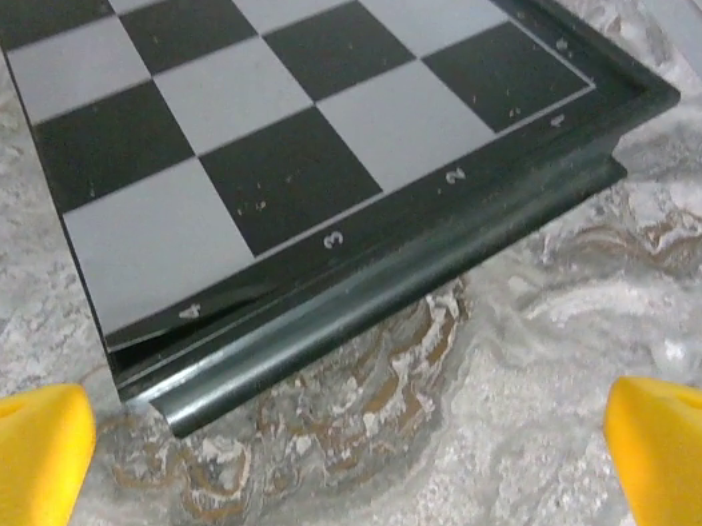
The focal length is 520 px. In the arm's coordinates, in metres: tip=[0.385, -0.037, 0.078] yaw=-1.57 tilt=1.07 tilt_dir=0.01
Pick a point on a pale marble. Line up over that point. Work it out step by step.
Pale marble: at (455, 417)
Going straight down, the gripper lands at: (354, 470)
Offset right in the picture ≈ 0.030 m
Offset up in the picture ≈ 0.014 m
Picture right, in the arm's axes = (cos(yaw), sin(yaw)) = (cos(-1.57), sin(-1.57)) = (0.001, -1.000)
Picture up, in the arm's axes = (-sin(yaw), cos(yaw)) = (1.000, 0.001)
Move = offset right × picture right + offset up × picture up = 0.030 × (0.001, -1.000) + 0.014 × (1.000, 0.001) = (0.014, -0.030) m
New position = tip + move = (0.385, -0.037) + (0.014, -0.030) = (0.399, -0.067) m
Distance to move = √(0.014² + (-0.030)²) = 0.033 m
Lined up before moving (within 0.02 m)? 0.033 ≥ 0.02, so no
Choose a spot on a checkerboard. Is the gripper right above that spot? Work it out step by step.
Checkerboard: at (256, 72)
Going straight down, the gripper lands at: (354, 470)
Offset right in the picture ≈ -0.029 m
Offset up in the picture ≈ 0.113 m
Picture right, in the arm's axes = (cos(yaw), sin(yaw)) = (cos(-1.57), sin(-1.57)) = (0.001, -1.000)
Picture up, in the arm's axes = (-sin(yaw), cos(yaw)) = (1.000, 0.001)
Move = offset right × picture right + offset up × picture up = -0.029 × (0.001, -1.000) + 0.113 × (1.000, 0.001) = (0.113, 0.029) m
New position = tip + move = (0.385, -0.037) + (0.113, 0.029) = (0.498, -0.008) m
Distance to move = √(0.113² + 0.029²) = 0.117 m
Lined up (within 0.02 m)? 0.117 ≥ 0.02, so no
